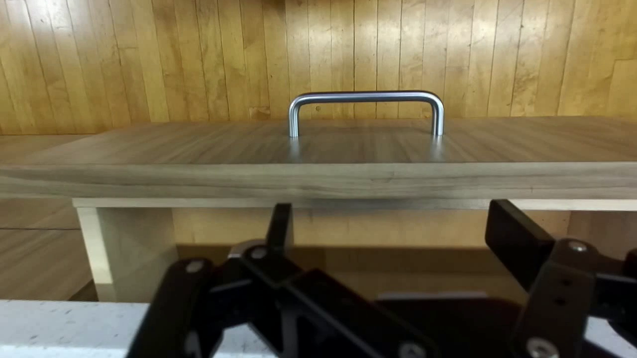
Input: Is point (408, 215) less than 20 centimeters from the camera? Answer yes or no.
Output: no
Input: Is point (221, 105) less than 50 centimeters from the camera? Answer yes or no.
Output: no
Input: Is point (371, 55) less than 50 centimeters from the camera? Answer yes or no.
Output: no
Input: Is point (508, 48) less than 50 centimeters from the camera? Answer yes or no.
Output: no
